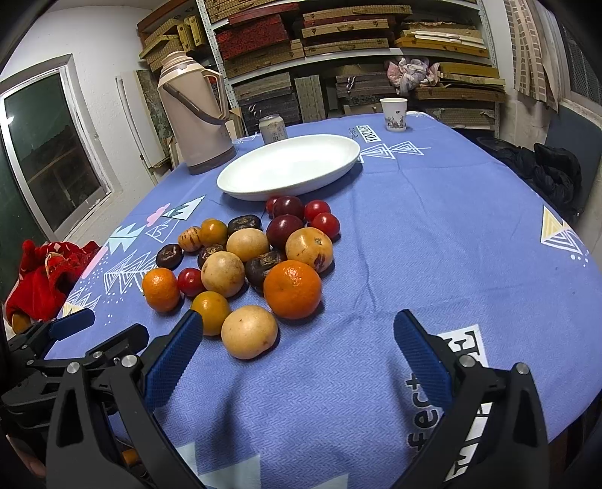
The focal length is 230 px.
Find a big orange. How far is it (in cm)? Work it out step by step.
Position in the image: (291, 286)
Edge pixels: (292, 260), (292, 319)
Size in the image = 319 - 260 = 59 px
True size ~ 4.4 cm
Distance from the camera = focal length * true size / size in the image = 230 * 4.4 / 59 = 17.2 cm
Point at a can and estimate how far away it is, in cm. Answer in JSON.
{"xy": [272, 129], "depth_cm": 52.0}
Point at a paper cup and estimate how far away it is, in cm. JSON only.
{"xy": [394, 107], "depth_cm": 45.6}
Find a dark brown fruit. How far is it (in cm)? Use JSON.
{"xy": [170, 255], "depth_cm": 27.5}
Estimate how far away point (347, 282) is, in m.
0.199
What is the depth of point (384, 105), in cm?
46.8
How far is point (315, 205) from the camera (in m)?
0.261
